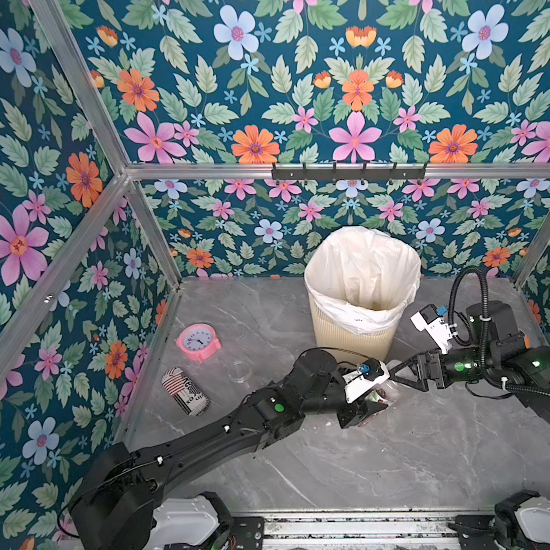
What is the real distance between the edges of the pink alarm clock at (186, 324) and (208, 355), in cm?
12.0
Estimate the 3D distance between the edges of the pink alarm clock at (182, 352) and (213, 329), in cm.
10.4
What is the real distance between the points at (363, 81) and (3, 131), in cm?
69.3
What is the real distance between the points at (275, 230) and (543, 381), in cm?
84.8
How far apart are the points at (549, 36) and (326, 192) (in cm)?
58.0
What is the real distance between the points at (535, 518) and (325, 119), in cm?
91.6
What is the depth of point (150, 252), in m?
1.119
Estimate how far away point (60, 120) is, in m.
0.748
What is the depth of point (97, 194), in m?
0.865
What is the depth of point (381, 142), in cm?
90.5
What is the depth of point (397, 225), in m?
1.108
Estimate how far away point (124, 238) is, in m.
0.990
